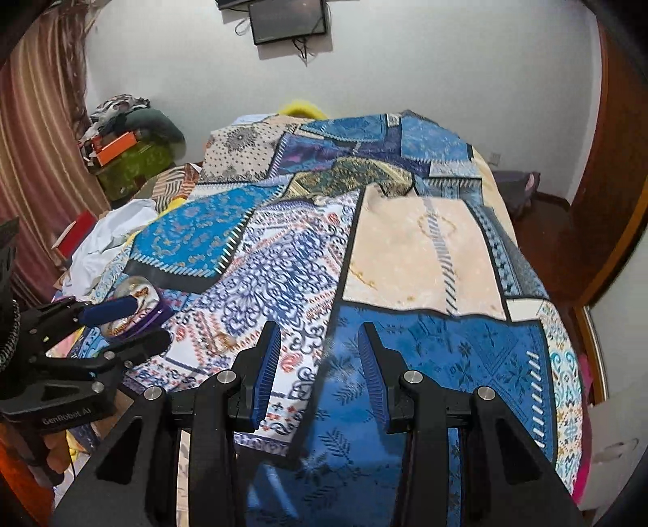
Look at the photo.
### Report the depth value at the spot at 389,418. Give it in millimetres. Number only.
63

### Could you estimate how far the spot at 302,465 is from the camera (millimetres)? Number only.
103

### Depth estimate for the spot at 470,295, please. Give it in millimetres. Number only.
207

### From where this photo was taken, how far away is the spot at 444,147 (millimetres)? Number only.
551

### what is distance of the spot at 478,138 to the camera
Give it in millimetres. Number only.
1150

